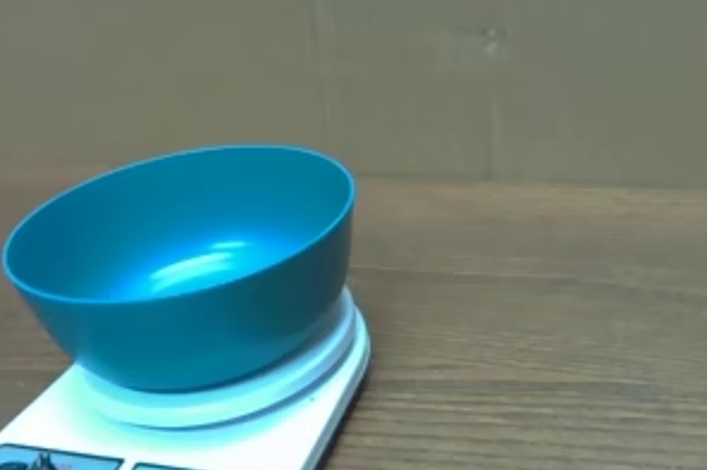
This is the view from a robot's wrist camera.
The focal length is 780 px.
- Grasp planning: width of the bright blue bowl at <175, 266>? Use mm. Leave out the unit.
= 137
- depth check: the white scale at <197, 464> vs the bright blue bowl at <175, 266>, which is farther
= bright blue bowl
